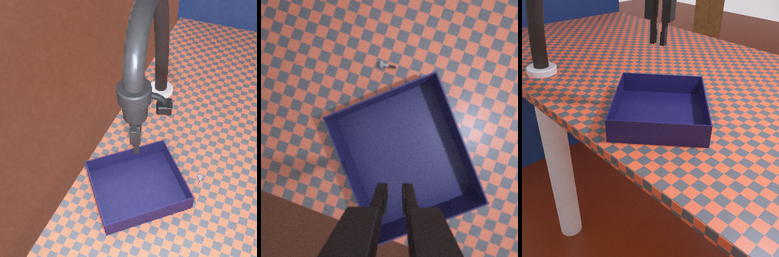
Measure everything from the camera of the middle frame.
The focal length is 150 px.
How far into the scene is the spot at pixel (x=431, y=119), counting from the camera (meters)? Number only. 0.304
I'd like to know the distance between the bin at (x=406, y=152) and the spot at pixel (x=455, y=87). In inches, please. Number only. 6.6
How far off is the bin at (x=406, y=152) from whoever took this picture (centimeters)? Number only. 31.1
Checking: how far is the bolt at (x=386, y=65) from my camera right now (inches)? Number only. 12.0
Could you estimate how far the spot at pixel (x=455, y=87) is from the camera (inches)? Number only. 11.9
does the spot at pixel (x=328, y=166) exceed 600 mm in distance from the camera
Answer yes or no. No
